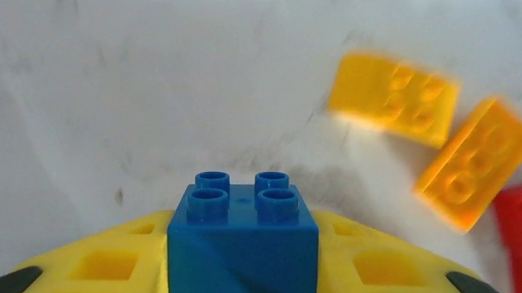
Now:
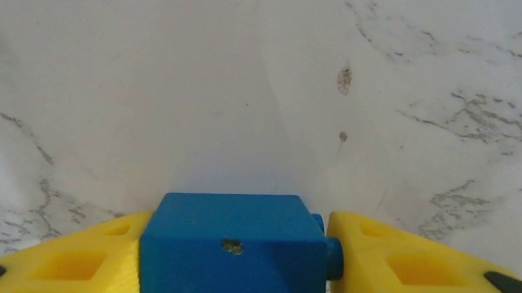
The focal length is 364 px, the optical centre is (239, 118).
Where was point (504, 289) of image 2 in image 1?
on the gripper
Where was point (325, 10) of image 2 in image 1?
[102, 161]
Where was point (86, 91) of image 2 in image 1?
out of view
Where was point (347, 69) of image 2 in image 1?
[120, 191]
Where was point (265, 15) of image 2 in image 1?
[68, 170]
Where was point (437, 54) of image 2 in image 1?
[170, 174]
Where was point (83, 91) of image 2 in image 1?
out of view
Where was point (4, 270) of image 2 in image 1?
on the gripper
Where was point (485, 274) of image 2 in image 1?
on the gripper
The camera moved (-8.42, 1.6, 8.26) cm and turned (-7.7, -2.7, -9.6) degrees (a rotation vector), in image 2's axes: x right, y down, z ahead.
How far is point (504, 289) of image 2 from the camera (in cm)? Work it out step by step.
Same point in image 1: it moves with the camera, so can't triangulate
Depth: about 5.9 cm
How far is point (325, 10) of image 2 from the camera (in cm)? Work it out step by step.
Same point in image 1: (102, 161)
Lens distortion: small
Without the rotation = (102, 161) rotated by (7.7, 2.7, 9.6) degrees = (120, 90)
Disparity in x = 120 - 325 = -205 px
Pixels from centre = 120 - 239 = -119 px
Depth = (focal length * move right - pixels from centre * move ahead) / disparity = (364 * (-8.42) - (-119) * 8.26) / (-205) = (-3064.88 - (-982.94)) / (-205) = -2081.94 / (-205) = 10.2 cm
